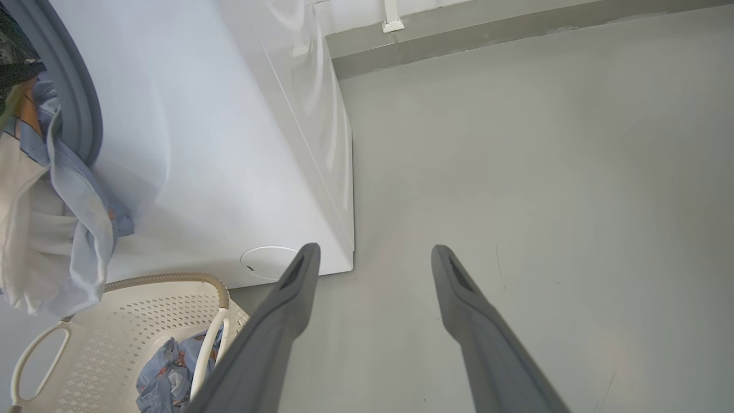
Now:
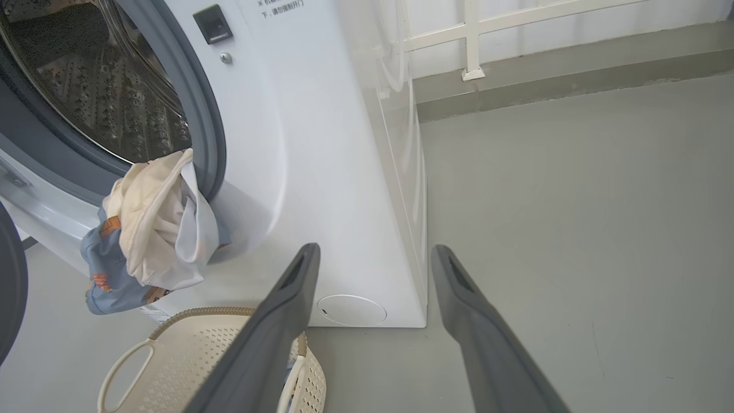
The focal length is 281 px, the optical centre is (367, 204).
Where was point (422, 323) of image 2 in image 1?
[348, 267]
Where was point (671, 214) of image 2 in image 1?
[561, 147]
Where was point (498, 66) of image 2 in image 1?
[417, 17]
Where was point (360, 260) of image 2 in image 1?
[270, 208]
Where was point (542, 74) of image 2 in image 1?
[457, 24]
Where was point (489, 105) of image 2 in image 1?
[410, 57]
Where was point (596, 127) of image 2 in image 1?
[503, 74]
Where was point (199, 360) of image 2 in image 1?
[125, 337]
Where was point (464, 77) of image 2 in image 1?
[384, 28]
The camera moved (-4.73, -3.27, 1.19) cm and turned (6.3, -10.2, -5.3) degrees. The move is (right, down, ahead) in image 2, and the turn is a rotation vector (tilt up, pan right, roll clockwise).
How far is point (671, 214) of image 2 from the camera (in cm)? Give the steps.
Match in image 1: (561, 147)
Lens distortion: too large to triangulate
Estimated depth ≈ 45.6 cm
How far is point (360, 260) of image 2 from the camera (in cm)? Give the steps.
Match in image 1: (270, 208)
Lens distortion: small
Corrected for the turn = (270, 208) rotated by (-6.3, 10.2, 5.3) degrees = (321, 232)
Disparity in x = 321 - 360 = -39 px
Pixels from centre = 321 - 367 = -46 px
Depth = (focal length · move right - pixels from centre · move ahead) / disparity = (281 · (-4.73) - (-46) · 1.19) / (-39) = (-1329.13 - (-54.74)) / (-39) = -1274.39 / (-39) = 32.7 cm
